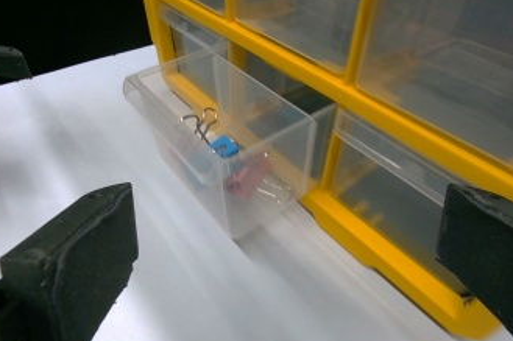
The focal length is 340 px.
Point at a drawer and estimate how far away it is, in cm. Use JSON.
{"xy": [245, 184], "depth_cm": 20.3}
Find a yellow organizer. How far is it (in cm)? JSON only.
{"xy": [449, 69], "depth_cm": 15.2}
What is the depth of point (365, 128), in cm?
19.7
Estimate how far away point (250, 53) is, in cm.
27.8
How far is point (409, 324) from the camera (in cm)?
22.0
